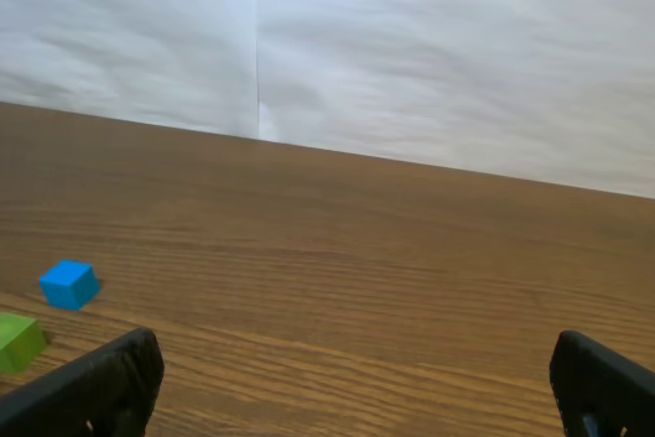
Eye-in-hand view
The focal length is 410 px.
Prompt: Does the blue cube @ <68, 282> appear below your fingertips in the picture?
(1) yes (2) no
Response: 2

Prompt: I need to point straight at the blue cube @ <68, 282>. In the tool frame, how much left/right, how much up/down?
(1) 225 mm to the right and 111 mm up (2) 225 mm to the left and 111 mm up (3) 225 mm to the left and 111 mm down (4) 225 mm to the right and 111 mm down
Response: 3

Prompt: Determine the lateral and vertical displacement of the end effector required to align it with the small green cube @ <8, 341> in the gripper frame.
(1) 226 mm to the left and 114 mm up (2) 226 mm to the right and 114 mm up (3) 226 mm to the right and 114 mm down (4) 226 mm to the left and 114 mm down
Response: 4

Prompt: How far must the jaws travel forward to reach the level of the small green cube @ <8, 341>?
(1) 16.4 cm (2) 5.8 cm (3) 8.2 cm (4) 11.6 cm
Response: 4

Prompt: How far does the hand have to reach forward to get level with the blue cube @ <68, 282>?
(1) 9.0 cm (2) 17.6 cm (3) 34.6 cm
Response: 2

